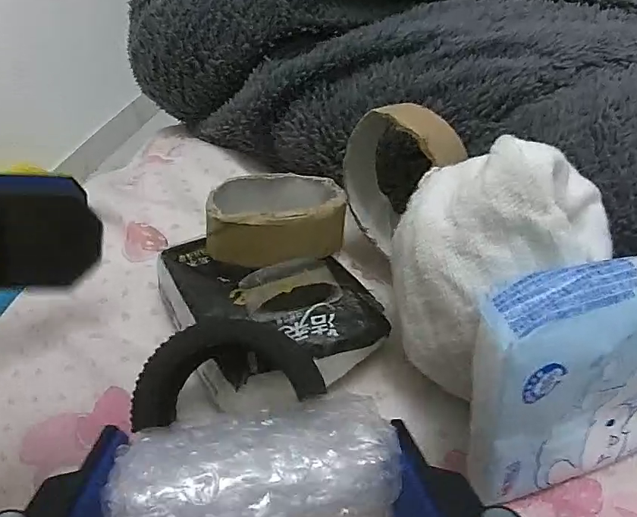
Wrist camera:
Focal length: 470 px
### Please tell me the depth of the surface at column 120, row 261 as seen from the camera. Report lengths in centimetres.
19.1

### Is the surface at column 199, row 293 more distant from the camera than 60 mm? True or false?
True

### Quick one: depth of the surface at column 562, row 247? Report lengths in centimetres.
9.9

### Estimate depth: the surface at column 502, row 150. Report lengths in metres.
0.108

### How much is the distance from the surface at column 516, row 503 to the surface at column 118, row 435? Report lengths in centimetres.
10.4

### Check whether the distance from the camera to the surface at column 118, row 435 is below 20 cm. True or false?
True

